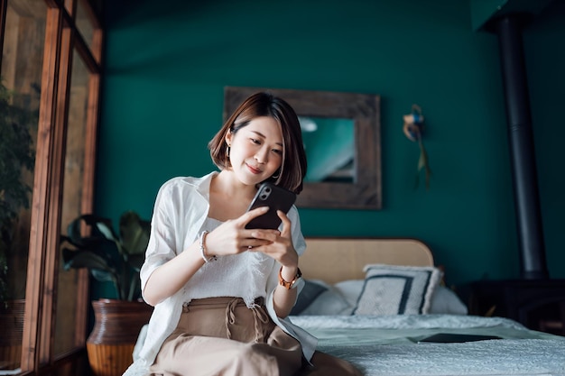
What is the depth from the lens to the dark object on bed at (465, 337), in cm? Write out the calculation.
Opposite edges: (422, 338), (502, 338)
True span across the view ≈ 31.3 cm
Span in the image = 502 - 422 = 80 px
Focal length ≈ 530 px
Distance = focal length · true span / span in the image = 530 · 31.3 / 80 = 207.4 cm
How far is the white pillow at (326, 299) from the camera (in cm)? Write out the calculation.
Opposite edges: (301, 313), (350, 313)
True span across the view ≈ 29.2 cm
Span in the image = 350 - 301 = 49 px
Distance = focal length · true span / span in the image = 530 · 29.2 / 49 = 315.8 cm
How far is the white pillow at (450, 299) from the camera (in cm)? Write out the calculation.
Opposite edges: (429, 310), (467, 310)
True span across the view ≈ 23.6 cm
Span in the image = 467 - 429 = 38 px
Distance = focal length · true span / span in the image = 530 · 23.6 / 38 = 329.2 cm
